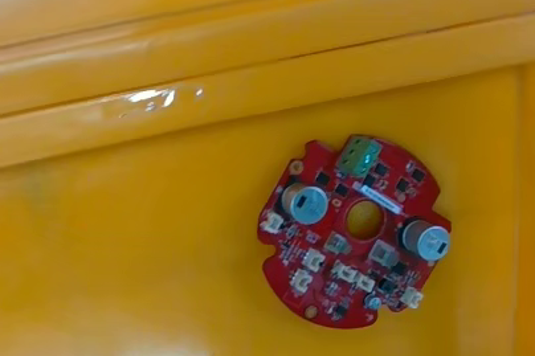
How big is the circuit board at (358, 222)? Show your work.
Real size ≈ 9.1 cm
Edges: (307, 321), (399, 146)
Size in pixels = sqrt((399 - 307)^2 + (321 - 146)^2) = 198 px
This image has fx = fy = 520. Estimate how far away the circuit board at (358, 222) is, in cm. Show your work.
Depth = focal length * real size / size in pixels = 520 * 9.1 / 198 = 23.9 cm
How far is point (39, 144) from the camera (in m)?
0.16
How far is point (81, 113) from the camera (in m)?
0.16
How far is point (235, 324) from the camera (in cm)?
26.2
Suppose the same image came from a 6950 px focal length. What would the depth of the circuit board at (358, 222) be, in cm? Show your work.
Depth = focal length * real size / size in pixels = 6950 * 9.1 / 198 = 319.4 cm
